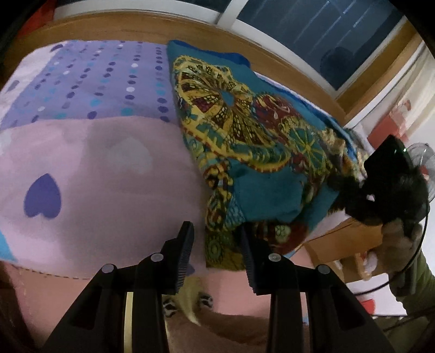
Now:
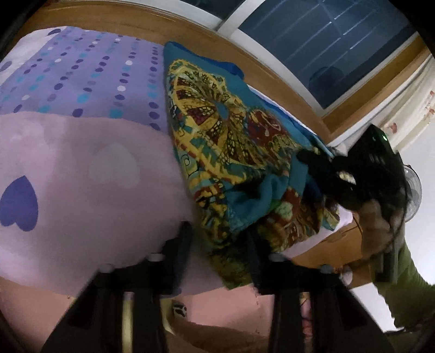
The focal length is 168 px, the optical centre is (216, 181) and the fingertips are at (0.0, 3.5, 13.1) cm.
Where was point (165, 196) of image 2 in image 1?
[176, 178]
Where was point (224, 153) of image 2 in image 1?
[230, 135]
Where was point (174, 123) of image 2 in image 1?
[182, 113]
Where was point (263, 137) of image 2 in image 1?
[272, 120]
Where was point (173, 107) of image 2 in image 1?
[179, 99]
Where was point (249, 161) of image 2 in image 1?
[257, 142]
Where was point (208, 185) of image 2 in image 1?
[214, 163]
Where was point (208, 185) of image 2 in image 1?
[215, 163]
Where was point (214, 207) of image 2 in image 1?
[220, 191]
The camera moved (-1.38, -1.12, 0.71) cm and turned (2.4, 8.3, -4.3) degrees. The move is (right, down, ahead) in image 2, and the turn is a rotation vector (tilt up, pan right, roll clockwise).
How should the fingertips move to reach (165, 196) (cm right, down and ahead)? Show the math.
Same point in image 1: (176, 178)
Lens distortion: too large to triangulate
Estimated depth ≈ 13.0 cm
Right of the camera ≈ -4.1 cm
Down from the camera ≈ 1.1 cm
From the fingertips = (right, down, depth) − fingertips = (-4.1, 1.1, 13.0) − (0.0, 3.5, 13.1) = (-4.1, -2.4, -0.1) cm
Between the fingers? no
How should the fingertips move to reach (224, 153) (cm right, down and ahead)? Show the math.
Same point in image 1: (230, 135)
Lens distortion: small
With the camera's turn undone = (230, 135) rotated by (-2.4, -8.3, 4.3) degrees = (209, 143)
Disparity in x = 209 − 224 = -15 px
Pixels from centre = 209 − 216 = -7 px
Depth = (focal length × move right − pixels from centre × move ahead) / disparity = (168 × (-1.38) − (-7) × 0.71) / (-15) = (-231.84 − (-4.97)) / (-15) = -226.87 / (-15) = 15.1 cm
Right of the camera = (x − centre x) × depth / focal length = (224 − 216) × 15.1 / 168 = 0.7 cm
Down from the camera = (y − centre y) × depth / focal length = (153 − 181) × 15.1 / 168 = -2.5 cm
From the fingertips = (right, down, depth) − fingertips = (0.7, -2.5, 15.1) − (0.0, 3.5, 13.1) = (0.7, -6.0, 2.0) cm
Between the fingers? no
